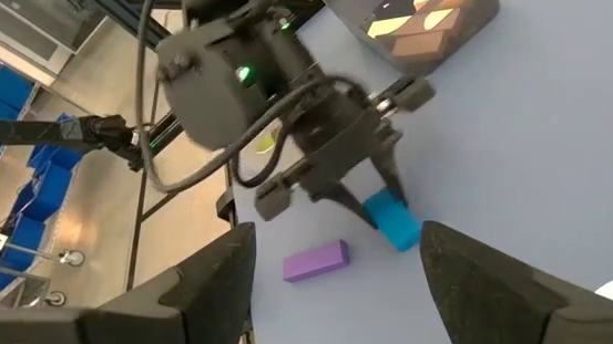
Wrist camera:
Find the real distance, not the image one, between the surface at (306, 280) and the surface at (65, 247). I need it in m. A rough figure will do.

3.58 metres

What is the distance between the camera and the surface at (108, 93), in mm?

3952 millimetres

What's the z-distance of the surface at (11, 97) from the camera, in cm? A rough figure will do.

280 centimetres

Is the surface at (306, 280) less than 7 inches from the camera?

No

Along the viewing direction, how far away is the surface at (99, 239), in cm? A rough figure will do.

283 centimetres

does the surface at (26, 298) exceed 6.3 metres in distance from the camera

No

